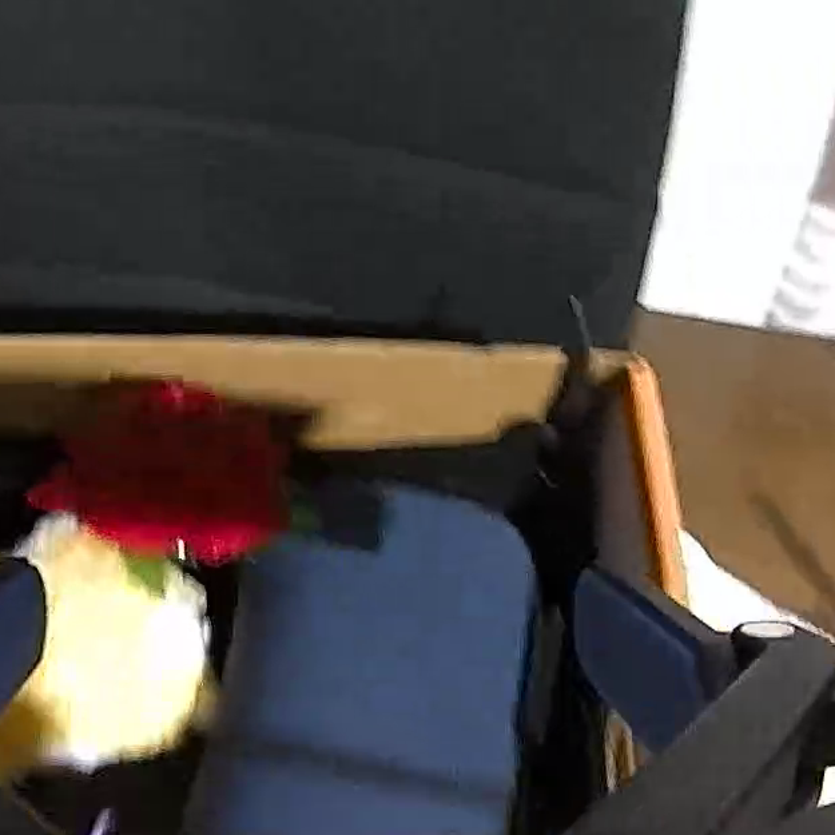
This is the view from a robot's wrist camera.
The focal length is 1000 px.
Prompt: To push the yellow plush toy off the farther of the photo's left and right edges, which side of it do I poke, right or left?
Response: Left

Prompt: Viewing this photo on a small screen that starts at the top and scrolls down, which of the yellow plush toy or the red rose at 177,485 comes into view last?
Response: The yellow plush toy

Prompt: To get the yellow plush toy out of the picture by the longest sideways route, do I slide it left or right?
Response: Right

